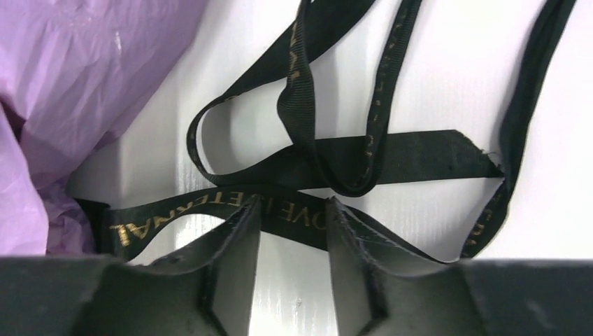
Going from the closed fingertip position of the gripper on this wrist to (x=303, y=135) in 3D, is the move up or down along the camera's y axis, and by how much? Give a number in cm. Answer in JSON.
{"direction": "up", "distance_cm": 3.2}

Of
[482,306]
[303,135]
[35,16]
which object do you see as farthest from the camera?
[303,135]

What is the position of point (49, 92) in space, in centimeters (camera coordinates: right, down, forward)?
(-8.0, -2.5, 9.8)

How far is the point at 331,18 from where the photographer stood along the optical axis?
150 millimetres

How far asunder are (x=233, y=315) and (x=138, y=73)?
9.8cm

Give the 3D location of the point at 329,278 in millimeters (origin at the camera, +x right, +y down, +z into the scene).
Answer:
(17, 55, 152)

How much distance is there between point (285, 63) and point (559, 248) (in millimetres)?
164

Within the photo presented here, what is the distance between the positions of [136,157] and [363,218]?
120mm

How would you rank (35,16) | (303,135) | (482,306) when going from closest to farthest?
1. (482,306)
2. (35,16)
3. (303,135)

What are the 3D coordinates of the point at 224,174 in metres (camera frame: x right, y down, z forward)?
(-0.035, 0.003, 0.151)

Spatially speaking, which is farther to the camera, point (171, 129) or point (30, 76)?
point (171, 129)

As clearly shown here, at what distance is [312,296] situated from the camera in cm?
15.2

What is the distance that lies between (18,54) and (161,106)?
0.06 meters

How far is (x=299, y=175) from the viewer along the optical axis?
0.490 feet

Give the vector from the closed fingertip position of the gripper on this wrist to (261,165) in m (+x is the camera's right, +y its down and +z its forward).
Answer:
(-0.015, -0.019, 0.001)

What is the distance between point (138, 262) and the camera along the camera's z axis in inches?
6.02

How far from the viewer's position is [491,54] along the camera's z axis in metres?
0.15

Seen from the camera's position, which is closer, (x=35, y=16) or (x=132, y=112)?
(x=35, y=16)

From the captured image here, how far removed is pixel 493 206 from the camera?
0.15 metres

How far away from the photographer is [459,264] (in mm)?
35

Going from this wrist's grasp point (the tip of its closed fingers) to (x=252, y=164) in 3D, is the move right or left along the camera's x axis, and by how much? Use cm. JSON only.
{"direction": "left", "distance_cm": 2.0}

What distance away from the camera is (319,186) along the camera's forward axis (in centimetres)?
15.0

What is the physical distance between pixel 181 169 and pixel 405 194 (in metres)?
0.11

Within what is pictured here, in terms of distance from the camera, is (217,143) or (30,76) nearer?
(30,76)

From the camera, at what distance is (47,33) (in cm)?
9.5

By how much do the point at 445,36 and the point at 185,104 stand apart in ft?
0.45

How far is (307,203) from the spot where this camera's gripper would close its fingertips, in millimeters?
8
